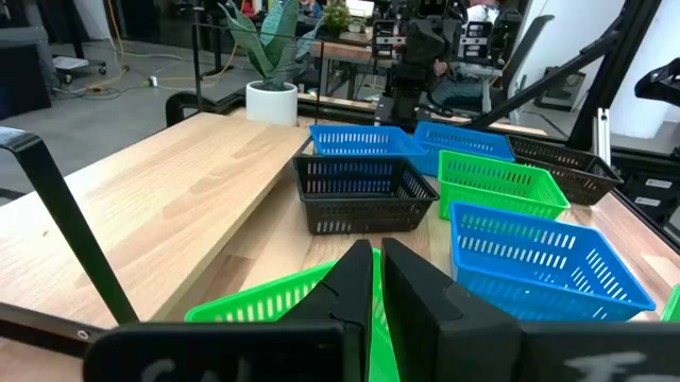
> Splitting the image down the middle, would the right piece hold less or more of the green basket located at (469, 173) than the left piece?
More
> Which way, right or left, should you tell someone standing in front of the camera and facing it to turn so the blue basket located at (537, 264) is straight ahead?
Left
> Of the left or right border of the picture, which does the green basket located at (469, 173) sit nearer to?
Right
